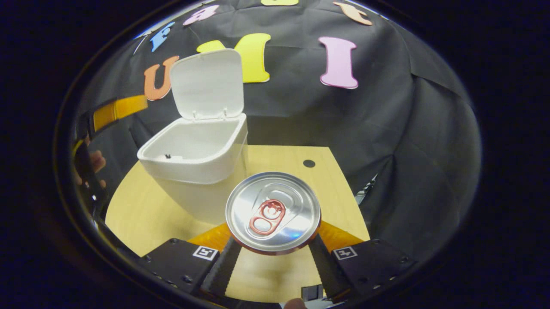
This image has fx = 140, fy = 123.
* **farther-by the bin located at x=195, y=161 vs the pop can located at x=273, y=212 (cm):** 6.7
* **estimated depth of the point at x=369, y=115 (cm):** 50.0
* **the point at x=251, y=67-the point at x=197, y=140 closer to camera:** point at x=197, y=140
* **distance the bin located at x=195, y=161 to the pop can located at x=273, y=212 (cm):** 13.6
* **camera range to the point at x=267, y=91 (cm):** 50.1
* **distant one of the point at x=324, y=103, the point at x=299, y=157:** point at x=299, y=157
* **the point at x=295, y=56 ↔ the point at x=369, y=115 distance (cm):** 44.2
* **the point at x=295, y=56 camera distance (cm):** 38.9
